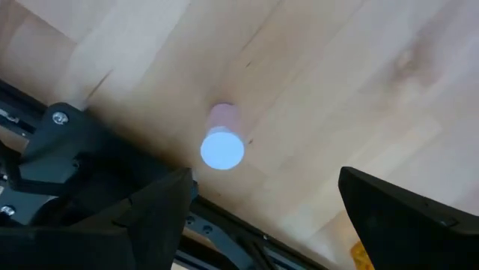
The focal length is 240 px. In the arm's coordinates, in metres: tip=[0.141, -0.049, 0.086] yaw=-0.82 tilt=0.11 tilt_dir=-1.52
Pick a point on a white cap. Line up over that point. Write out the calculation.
White cap: pixel (221, 145)
Going straight down, the gripper lands at: (243, 110)
Error right in the picture ≈ -0.019 m
Error up in the picture ≈ -0.003 m
Picture right, in the arm's axes = (cos(yaw), sin(yaw)) = (cos(-0.82), sin(-0.82)) = (0.682, -0.731)
Picture up, in the arm's axes = (-sin(yaw), cos(yaw)) = (0.731, 0.682)
Move = error right × picture right + error up × picture up = -0.019 × (0.682, -0.731) + (-0.003) × (0.731, 0.682) = (-0.015, 0.012) m
Goal = tip + move = (0.141, -0.049) + (-0.015, 0.012) = (0.126, -0.037) m
Distance to move = √((-0.015)² + 0.012²) = 0.019 m
Lined up already (within 0.02 m)? 0.019 < 0.02, so yes
